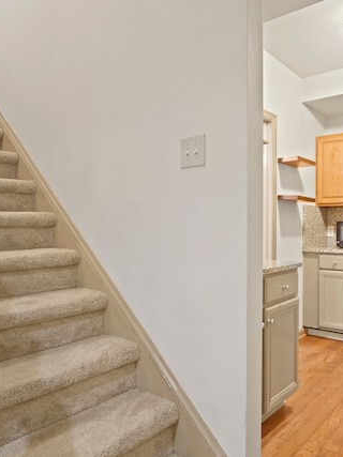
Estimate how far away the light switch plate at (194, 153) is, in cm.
153.2
